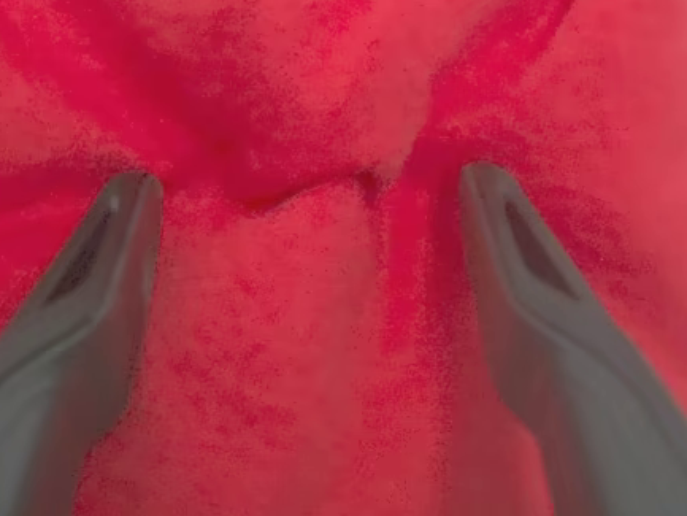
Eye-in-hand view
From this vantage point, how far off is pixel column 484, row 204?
9.5 centimeters
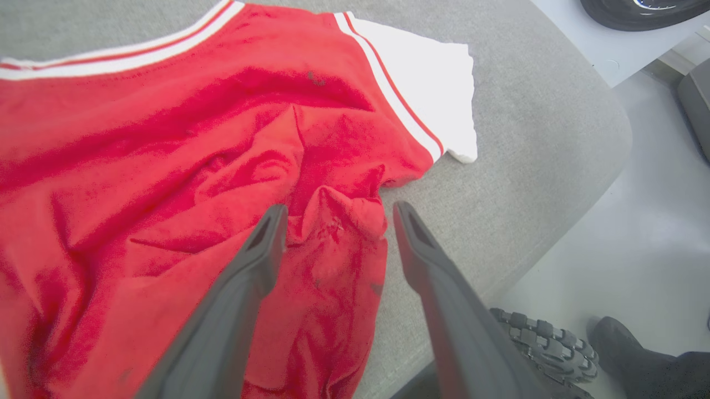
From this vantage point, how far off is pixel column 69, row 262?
11.9 centimeters
